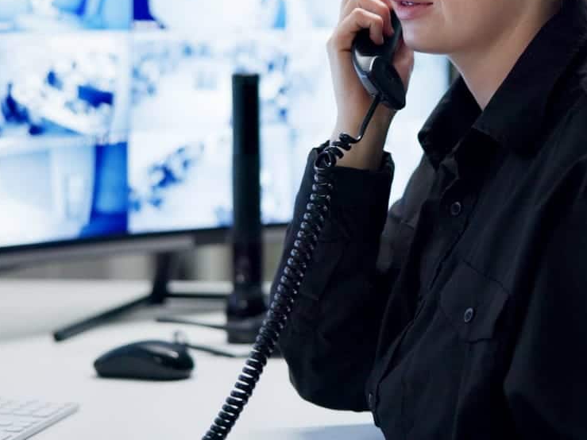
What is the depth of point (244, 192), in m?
1.739
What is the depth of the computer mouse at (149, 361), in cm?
148.3
